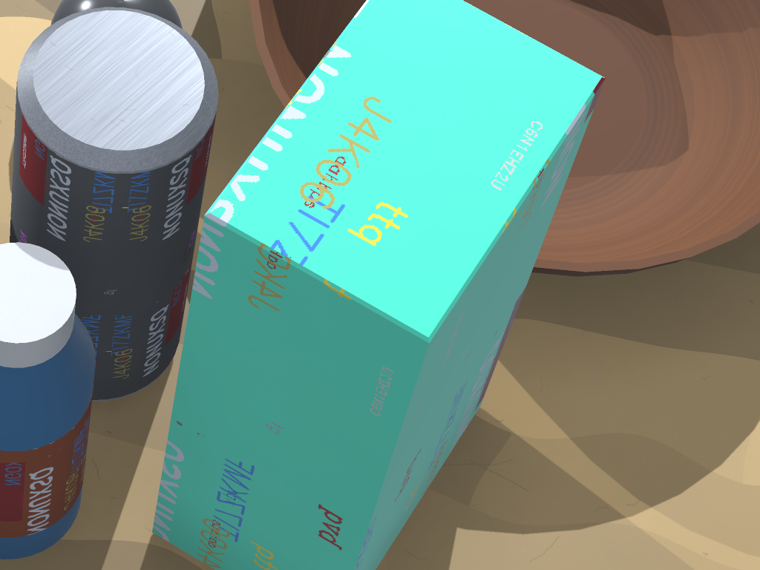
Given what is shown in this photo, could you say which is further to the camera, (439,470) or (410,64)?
(439,470)

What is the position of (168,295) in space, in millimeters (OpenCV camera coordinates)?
(-60, 3, 733)

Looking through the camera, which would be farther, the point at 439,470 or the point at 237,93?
the point at 237,93

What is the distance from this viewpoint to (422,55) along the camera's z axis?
25.11 inches

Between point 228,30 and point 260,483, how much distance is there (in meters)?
0.211

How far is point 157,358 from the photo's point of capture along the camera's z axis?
763 mm

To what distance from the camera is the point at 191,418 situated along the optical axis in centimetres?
68.7

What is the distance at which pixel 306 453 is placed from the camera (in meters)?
0.668

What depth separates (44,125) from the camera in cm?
66.4

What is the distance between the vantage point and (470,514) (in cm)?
77.3

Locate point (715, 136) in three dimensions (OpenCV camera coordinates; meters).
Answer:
(0.111, -0.049, 0.845)

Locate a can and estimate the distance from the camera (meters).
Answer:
(116,177), 0.665 meters

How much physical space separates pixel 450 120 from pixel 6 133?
0.234 meters

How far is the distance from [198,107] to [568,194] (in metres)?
0.196

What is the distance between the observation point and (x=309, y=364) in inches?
24.89

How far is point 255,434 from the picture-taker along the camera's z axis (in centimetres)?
67.4

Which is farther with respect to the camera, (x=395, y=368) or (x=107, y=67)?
(x=107, y=67)

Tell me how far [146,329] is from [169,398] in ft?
0.141
